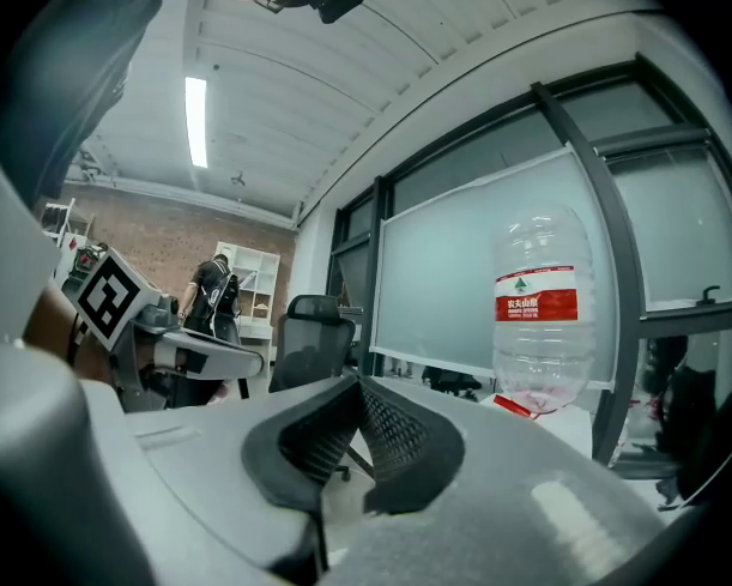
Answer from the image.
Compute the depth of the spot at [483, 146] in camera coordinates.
about 0.97 m
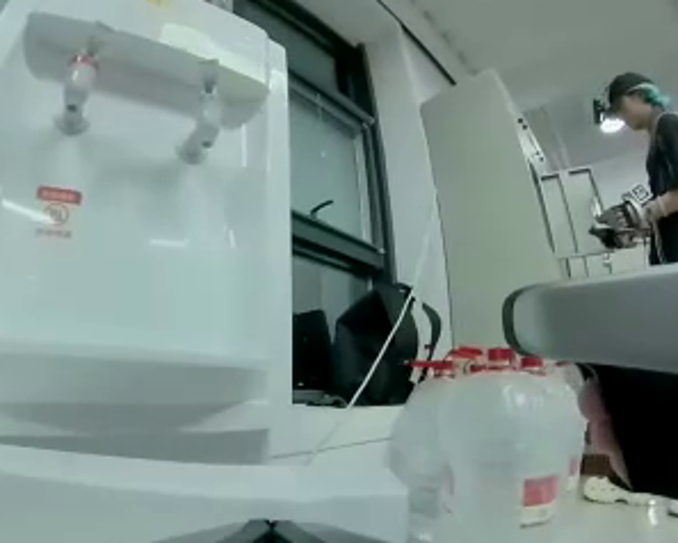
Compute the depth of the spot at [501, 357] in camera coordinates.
about 0.73 m
